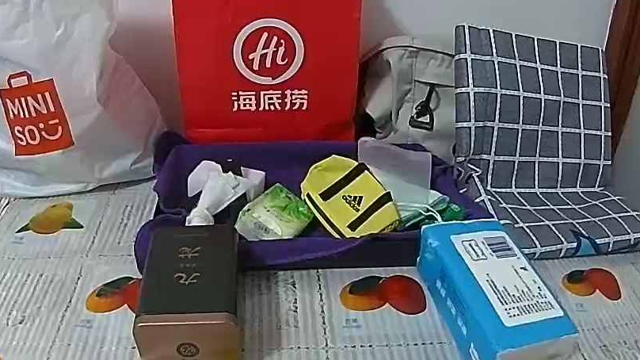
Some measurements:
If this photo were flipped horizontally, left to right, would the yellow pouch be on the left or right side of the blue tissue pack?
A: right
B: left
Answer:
A: right
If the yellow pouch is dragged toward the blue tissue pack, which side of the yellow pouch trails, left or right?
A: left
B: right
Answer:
A: left
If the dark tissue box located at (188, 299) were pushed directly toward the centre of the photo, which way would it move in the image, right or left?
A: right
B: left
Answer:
A: right
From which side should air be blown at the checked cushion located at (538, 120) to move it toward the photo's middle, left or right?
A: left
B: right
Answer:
B: right
